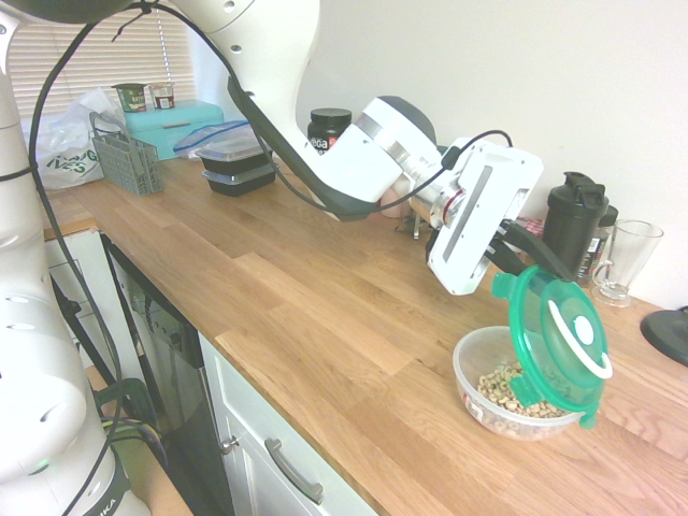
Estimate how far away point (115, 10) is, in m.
0.258
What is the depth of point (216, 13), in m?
0.346
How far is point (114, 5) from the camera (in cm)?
25.3
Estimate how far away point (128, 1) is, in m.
0.259
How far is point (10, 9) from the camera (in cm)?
28.0
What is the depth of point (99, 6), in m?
0.247
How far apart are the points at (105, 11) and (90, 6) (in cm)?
0.9
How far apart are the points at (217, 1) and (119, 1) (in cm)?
10.4
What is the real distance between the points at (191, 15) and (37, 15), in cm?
12.3
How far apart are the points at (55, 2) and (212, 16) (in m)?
0.140
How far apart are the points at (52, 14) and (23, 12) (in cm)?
4.8
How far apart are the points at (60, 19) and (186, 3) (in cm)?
11.7
